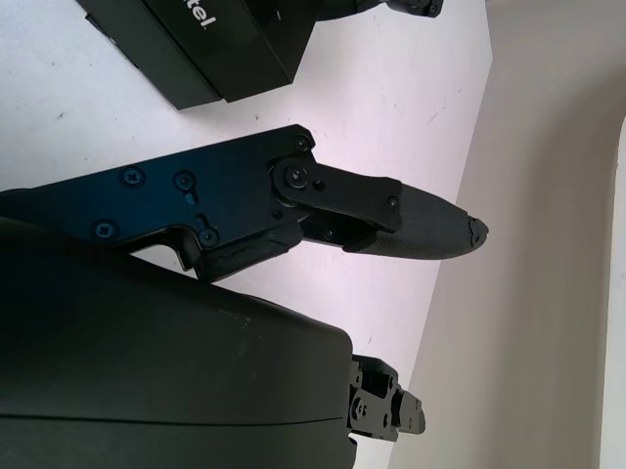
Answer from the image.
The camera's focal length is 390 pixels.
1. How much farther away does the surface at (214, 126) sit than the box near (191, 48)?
Approx. 7.0 cm.
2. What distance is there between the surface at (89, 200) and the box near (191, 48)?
Approx. 14.3 cm.
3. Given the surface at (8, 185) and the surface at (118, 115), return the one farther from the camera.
The surface at (118, 115).
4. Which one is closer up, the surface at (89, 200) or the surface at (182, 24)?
The surface at (89, 200).
